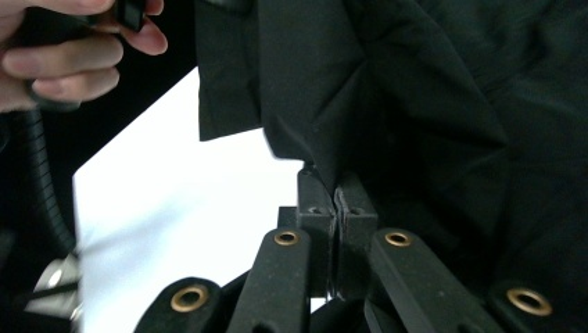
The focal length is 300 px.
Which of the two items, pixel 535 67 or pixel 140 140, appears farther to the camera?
pixel 140 140

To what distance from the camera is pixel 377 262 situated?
0.222 feet

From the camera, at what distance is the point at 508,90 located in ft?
0.589

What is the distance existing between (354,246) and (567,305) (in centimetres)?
9.8

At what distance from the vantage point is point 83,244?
0.314 meters

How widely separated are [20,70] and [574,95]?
282 millimetres

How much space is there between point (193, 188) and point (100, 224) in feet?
0.420

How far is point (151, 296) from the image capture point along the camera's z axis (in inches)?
9.08

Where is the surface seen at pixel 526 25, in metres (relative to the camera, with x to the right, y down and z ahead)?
(0.154, -0.093, 0.198)

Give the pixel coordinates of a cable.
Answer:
(45, 188)

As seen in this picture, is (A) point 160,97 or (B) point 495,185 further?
(A) point 160,97

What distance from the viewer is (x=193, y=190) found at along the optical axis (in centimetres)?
27.9

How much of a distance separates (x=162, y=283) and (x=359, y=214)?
0.208 metres

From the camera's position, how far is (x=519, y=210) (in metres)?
0.144

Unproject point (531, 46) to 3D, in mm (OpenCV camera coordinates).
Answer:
(150, -75, 188)

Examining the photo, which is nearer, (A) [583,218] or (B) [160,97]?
(A) [583,218]

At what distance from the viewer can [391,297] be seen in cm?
5.9

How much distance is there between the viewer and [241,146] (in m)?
0.283
